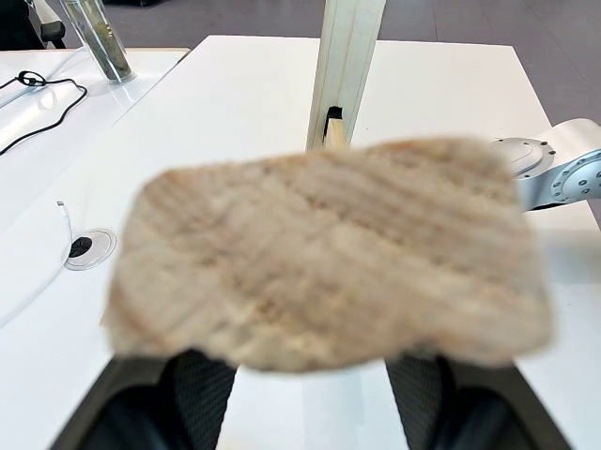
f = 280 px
<question>Estimate the real-world distance between the point at (11, 307) and the point at (346, 334).</question>
<answer>39.3 cm.</answer>
<question>So how far away from us is the point at (410, 128) in this picture?</question>
<answer>43.1 cm.</answer>
<question>Please report the distance between the lens and the point at (346, 334).</question>
<answer>5.1 cm.</answer>
<question>Let me know the depth of the point at (15, 290).</question>
<answer>29.9 cm.</answer>
<question>Is the point at (229, 101) at a shallower depth than the point at (82, 382)?</question>
<answer>No.</answer>
<question>Which of the point at (513, 338) and the point at (11, 307) is the camera farther from?</question>
<answer>The point at (11, 307).</answer>
